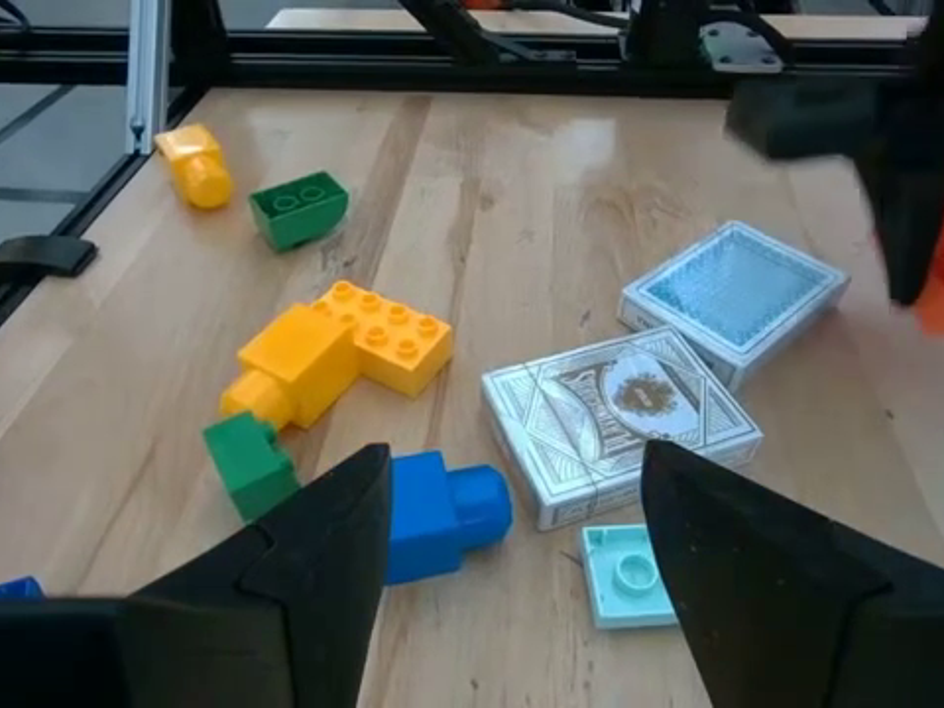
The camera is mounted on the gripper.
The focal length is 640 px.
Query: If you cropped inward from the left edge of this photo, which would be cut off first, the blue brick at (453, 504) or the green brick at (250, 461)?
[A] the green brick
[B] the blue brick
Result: A
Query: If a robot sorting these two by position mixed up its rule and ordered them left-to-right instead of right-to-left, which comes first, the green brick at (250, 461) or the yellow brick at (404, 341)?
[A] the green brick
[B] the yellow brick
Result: A
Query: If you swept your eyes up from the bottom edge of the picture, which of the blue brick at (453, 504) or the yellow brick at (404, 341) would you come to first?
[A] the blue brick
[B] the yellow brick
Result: A
